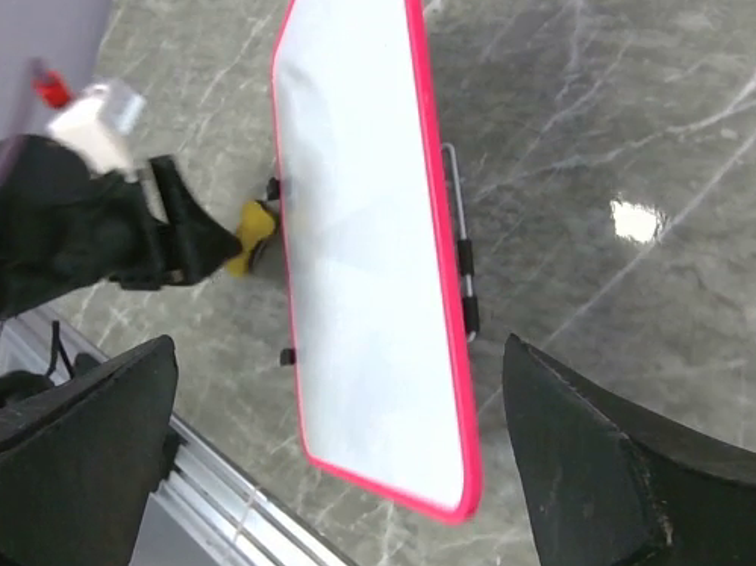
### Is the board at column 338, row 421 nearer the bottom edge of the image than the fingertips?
Yes.

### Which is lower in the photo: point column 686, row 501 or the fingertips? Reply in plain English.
In the photo, point column 686, row 501 appears lower than the fingertips.

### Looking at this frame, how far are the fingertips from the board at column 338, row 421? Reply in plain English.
The board at column 338, row 421 is located 0.242 m from the end effector's fingertips.

